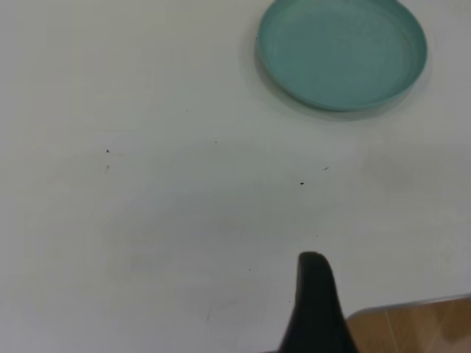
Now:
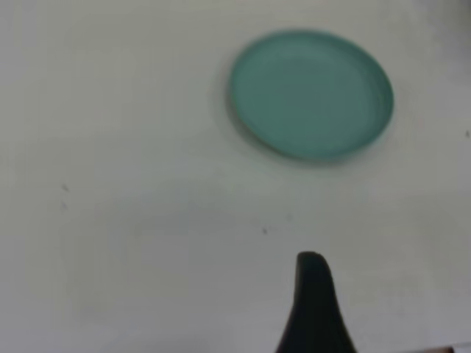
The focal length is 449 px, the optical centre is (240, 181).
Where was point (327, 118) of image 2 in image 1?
[360, 69]
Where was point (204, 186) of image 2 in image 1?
[239, 141]
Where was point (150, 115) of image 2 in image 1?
[184, 78]
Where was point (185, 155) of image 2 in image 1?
[219, 113]
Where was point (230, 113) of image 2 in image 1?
[261, 71]
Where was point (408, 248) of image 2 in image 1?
[449, 190]
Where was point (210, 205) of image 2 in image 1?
[245, 159]
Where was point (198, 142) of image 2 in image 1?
[231, 100]
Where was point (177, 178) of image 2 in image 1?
[213, 135]
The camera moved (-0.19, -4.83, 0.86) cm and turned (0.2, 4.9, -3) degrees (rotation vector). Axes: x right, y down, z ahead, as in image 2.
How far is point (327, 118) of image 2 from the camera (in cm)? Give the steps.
Same point in image 1: (360, 69)
Lens distortion: small
Corrected for the turn = (360, 69) rotated by (-0.2, -4.9, 3) degrees = (325, 78)
Shift in y = 78 - 118 = -40 px
Pixels from centre = 78 - 181 = -103 px
Depth = (focal length * move down - pixels from centre * move ahead) / shift = (449 * (-4.83) - (-103) * 0.86) / (-40) = (-2168.67 - (-88.58)) / (-40) = -2080.09 / (-40) = 52.0 cm
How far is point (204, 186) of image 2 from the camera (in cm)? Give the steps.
Same point in image 1: (239, 141)
Lens distortion: small
Corrected for the turn = (239, 141) rotated by (-0.2, -4.9, 3) degrees = (203, 141)
Shift in y = 141 - 186 = -45 px
Pixels from centre = 141 - 181 = -40 px
Depth = (focal length * move down - pixels from centre * move ahead) / shift = (449 * (-4.83) - (-40) * 0.86) / (-45) = (-2168.67 - (-34.4)) / (-45) = -2134.27 / (-45) = 47.4 cm
